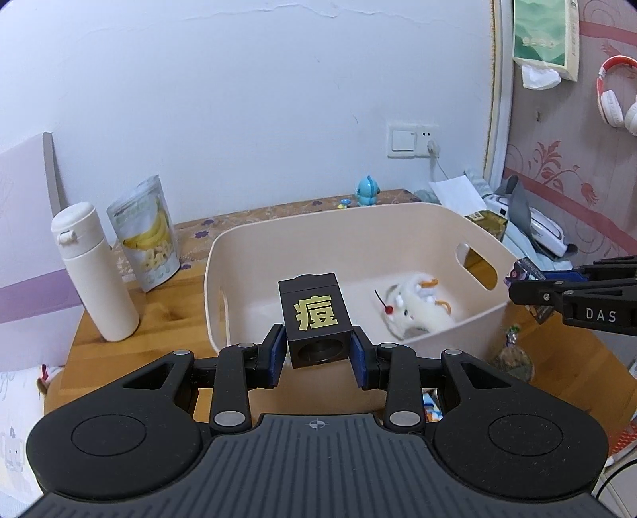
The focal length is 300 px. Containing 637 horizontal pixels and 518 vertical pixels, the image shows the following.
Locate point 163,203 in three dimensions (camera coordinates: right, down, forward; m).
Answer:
(-0.255, -0.096, 0.440)

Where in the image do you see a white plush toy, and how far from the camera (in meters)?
[414,309], 0.305 meters

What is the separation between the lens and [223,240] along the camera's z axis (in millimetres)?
310

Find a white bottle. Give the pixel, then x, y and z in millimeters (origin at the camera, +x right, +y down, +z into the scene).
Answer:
[94,271], at (-255, 12, 270)

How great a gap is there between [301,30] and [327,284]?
0.600 metres

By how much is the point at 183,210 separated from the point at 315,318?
1.891 ft

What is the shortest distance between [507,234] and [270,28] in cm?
65.1

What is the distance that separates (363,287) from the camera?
40.5 centimetres

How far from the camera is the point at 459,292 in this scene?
0.354 meters

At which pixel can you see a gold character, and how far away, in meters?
(315, 315), 0.138 meters

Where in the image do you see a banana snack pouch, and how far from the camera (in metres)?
[147, 235], 0.400 metres

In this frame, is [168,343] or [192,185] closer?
[168,343]

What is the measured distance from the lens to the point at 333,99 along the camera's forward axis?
59.3 cm

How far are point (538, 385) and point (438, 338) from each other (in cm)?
20.4

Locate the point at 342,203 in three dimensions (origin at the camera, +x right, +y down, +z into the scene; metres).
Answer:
(0.054, -0.122, 0.617)

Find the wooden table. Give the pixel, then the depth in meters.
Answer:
[167, 303], 0.393 meters

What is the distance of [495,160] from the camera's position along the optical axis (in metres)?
0.796

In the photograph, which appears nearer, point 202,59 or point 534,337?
point 534,337

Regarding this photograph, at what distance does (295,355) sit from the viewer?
134 mm

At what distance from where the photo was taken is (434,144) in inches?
28.30

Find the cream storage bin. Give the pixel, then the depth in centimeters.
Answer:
(319,215), 34.7 centimeters

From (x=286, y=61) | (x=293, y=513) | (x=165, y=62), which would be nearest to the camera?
(x=293, y=513)

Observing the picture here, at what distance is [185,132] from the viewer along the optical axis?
52.6 cm
